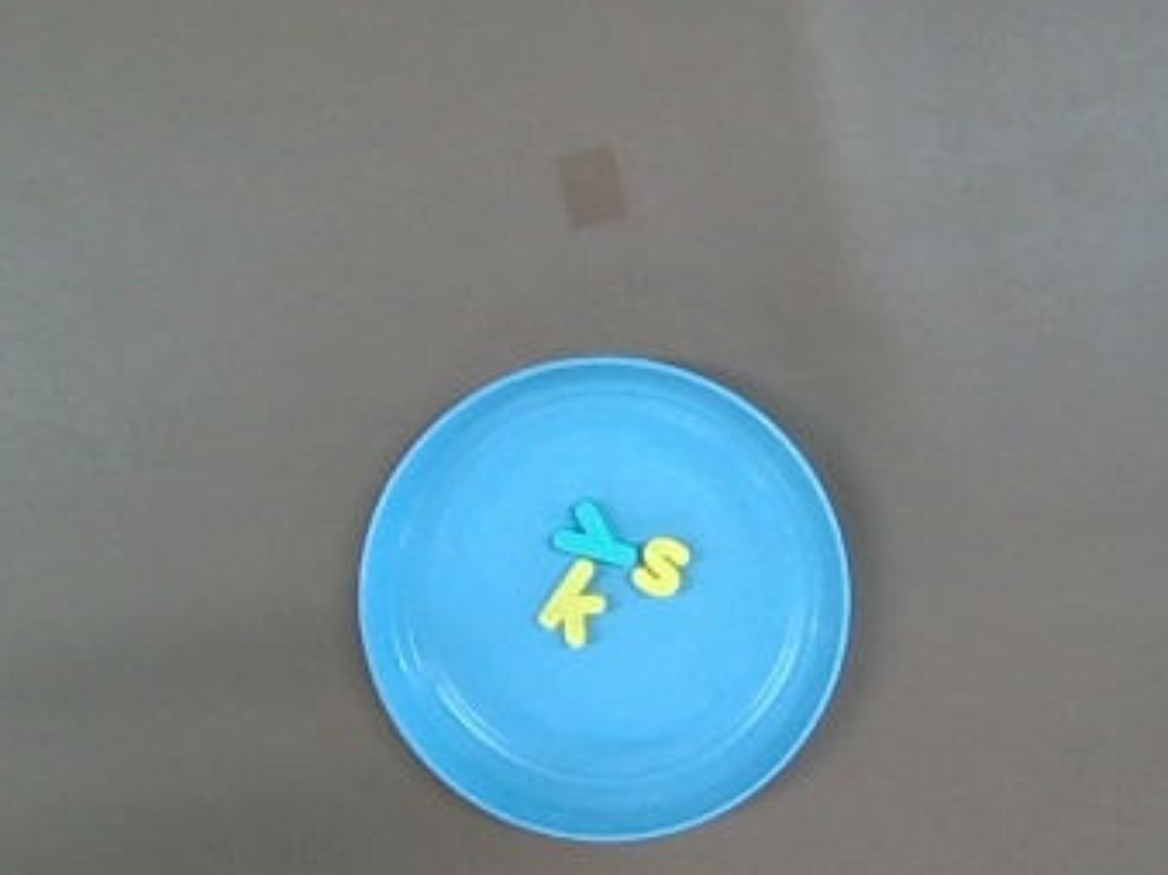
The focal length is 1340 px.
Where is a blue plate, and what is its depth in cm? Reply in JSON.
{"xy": [625, 721], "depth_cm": 56.0}
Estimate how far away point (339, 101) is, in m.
0.54
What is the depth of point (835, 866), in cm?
57.2
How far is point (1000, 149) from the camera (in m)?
0.54
